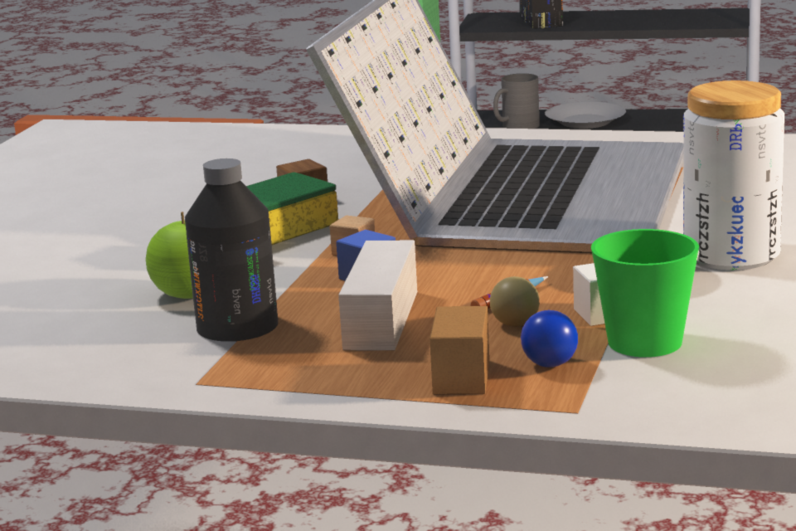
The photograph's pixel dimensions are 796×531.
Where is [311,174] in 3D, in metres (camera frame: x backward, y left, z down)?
(-1.603, 0.086, -0.090)

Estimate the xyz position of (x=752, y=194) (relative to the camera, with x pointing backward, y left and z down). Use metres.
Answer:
(-1.353, -0.297, -0.059)

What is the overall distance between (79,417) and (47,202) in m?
0.523

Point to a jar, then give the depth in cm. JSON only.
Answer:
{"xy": [734, 173], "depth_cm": 134.6}

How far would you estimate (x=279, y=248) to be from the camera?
4.921 feet

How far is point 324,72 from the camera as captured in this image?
1444 millimetres

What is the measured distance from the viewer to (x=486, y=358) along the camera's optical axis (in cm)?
119.0

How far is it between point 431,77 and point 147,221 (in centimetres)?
33.0

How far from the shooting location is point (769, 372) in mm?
1182

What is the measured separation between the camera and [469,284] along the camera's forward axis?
1.382m

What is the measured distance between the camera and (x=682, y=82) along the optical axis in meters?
4.604

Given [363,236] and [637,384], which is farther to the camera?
[363,236]

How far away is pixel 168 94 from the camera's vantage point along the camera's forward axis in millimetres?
4815

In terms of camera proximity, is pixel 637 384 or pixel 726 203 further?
pixel 726 203

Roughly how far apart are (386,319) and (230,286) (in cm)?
12.9

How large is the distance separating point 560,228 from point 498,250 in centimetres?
6.1

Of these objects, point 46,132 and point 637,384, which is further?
point 46,132

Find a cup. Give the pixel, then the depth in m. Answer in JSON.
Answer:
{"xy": [645, 290], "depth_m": 1.191}

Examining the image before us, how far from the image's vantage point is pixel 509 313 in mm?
1270
